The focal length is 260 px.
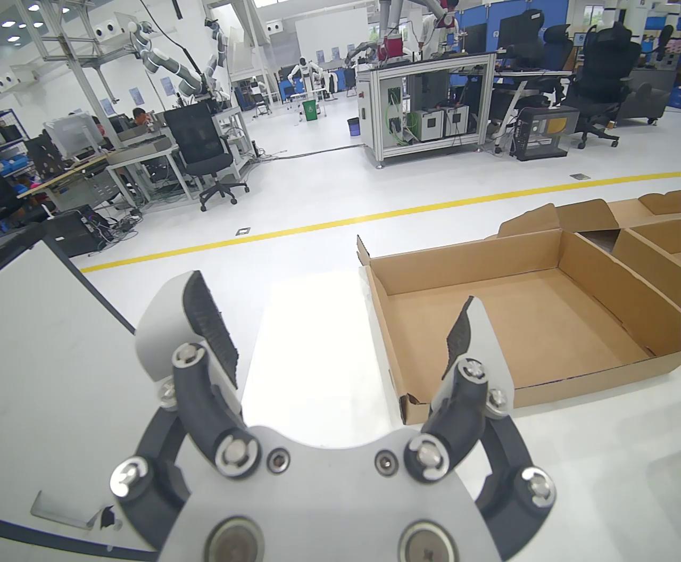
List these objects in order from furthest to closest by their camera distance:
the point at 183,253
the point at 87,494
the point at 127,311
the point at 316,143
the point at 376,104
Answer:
1. the point at 316,143
2. the point at 376,104
3. the point at 183,253
4. the point at 127,311
5. the point at 87,494

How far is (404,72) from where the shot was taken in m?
2.42

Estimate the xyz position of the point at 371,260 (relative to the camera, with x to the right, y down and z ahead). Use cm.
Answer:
(6.4, -3.9, 40.8)

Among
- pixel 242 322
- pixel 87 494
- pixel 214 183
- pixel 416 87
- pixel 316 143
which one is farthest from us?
pixel 316 143

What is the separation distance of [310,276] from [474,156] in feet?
9.96

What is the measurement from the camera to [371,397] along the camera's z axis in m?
0.30

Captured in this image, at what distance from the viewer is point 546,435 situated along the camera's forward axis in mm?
235

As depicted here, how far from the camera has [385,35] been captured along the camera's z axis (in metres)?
2.53

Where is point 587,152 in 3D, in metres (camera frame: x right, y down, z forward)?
(2.616, -1.354, 2.378)

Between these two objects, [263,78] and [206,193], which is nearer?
[206,193]

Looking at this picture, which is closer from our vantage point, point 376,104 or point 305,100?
point 376,104

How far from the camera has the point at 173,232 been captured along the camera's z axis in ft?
8.36

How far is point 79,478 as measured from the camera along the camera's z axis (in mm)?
339

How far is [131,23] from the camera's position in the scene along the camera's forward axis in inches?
102.29

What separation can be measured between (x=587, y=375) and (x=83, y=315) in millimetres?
719

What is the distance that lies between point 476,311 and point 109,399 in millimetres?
614

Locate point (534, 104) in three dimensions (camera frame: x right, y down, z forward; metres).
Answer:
(2.127, -1.898, 2.481)

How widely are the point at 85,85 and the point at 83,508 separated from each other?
4740mm

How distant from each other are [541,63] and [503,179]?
148.2 centimetres

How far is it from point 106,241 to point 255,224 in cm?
176.6

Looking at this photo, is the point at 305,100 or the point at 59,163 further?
the point at 305,100

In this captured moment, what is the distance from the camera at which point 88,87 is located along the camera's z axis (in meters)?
2.94

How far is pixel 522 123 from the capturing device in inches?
93.31
